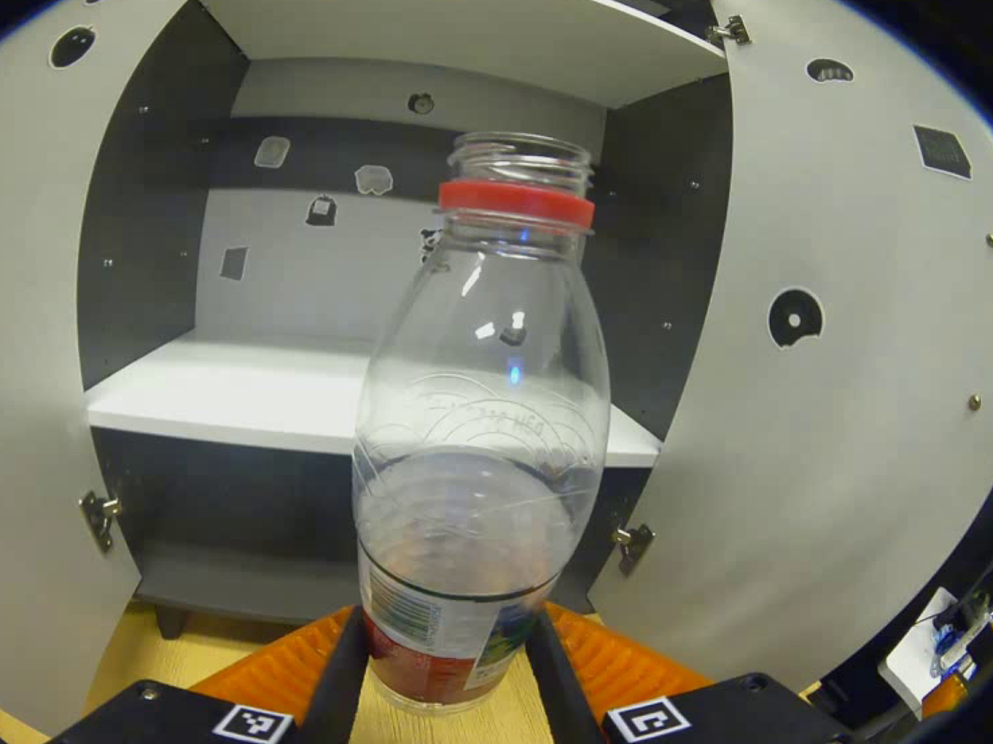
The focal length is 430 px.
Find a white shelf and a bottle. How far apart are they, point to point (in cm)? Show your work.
White shelf: pixel (230, 393), depth ≈ 30.7 cm
Bottle: pixel (482, 454), depth ≈ 7.9 cm
Difference in the image plane ≈ 17.6 cm
Depth difference = 30.7 − 7.9 = 22.8 cm
Total distance = √(difference in the image plane² + depth difference²) = √(17.6² + 22.8²) = 28.8 cm
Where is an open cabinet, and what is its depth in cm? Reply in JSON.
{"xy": [303, 386], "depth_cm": 34.8}
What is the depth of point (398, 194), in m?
0.47
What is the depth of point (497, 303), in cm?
7.7
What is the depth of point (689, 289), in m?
0.33
